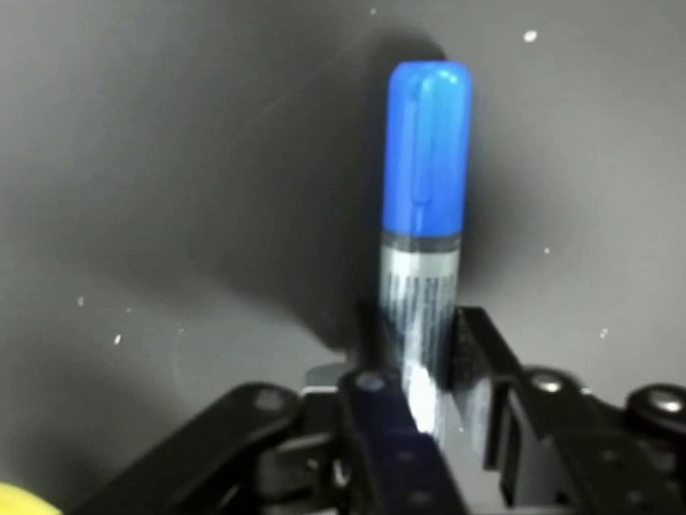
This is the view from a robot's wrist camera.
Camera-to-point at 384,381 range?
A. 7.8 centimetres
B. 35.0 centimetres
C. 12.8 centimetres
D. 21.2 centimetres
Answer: C
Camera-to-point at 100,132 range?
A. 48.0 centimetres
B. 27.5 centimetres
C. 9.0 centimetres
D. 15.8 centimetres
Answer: D
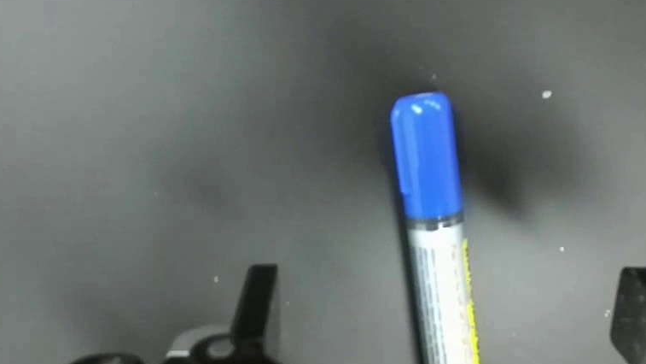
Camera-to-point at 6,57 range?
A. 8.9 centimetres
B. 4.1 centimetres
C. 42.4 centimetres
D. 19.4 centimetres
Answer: D
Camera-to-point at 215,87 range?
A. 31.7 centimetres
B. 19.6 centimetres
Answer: B
